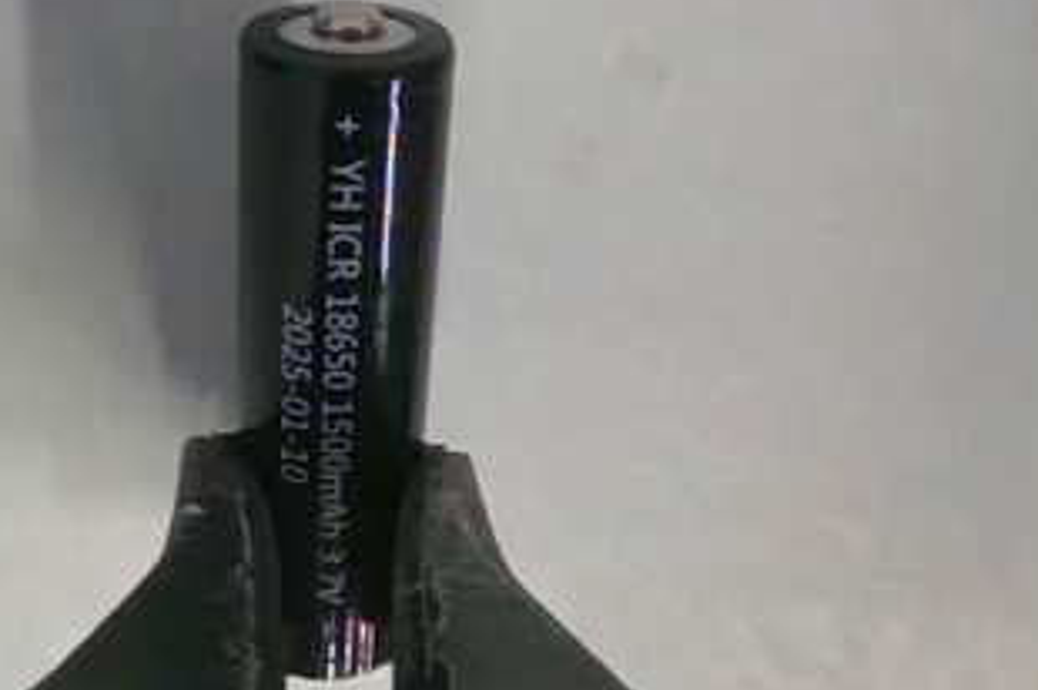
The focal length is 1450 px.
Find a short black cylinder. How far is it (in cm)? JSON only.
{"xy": [346, 61], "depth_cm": 11.3}
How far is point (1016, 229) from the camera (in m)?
0.17
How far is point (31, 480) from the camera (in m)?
0.16
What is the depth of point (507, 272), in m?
0.16
